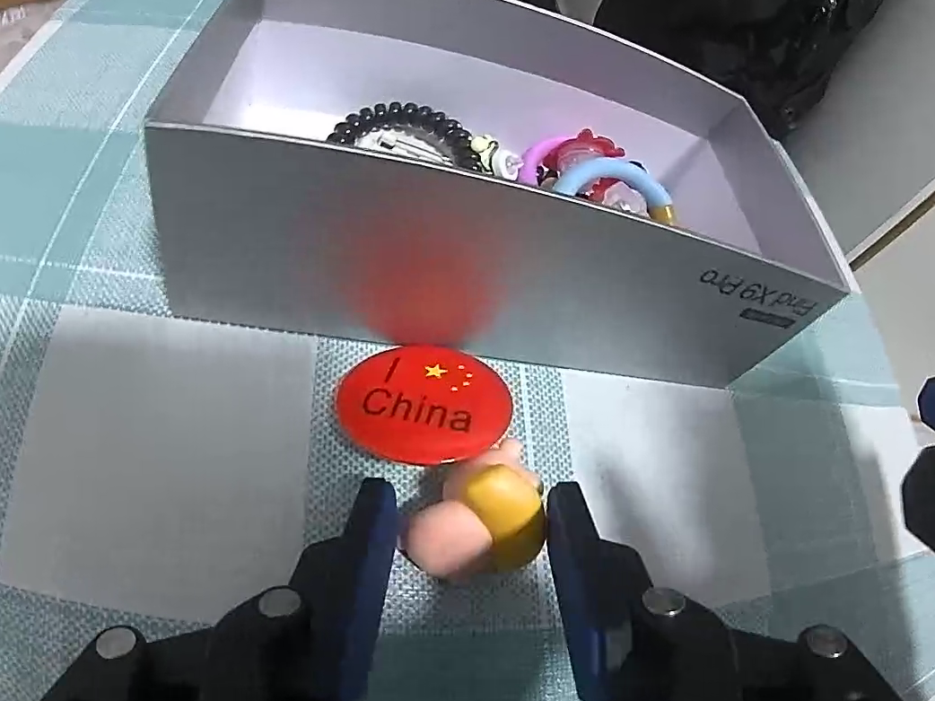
1. Tell me whether the toy at (491, 523) is left or right of the teal plaid cloth at (47, 459) in the image.
Right
2. With the toy at (491, 523) as the reference, is the grey box at (281, 228) to its left or right in the image?
Left
3. Is the width of the toy at (491, 523) greater than 1.7 cm?
Yes
4. On screen, is the grey box at (281, 228) positioned down or up compared with the toy at (491, 523)?
Up
